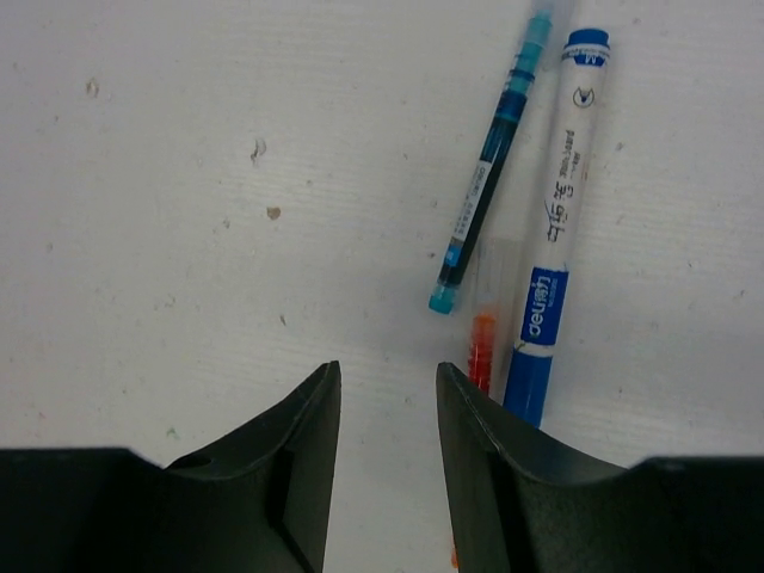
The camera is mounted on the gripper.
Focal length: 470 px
**Of the pen near (x=587, y=50) and the blue cap near (x=523, y=394), which do my fingertips lie closer to? Use a full sentence.**
Of the two candidates, the pen near (x=587, y=50) and the blue cap near (x=523, y=394), the one nearest the TCP is the blue cap.

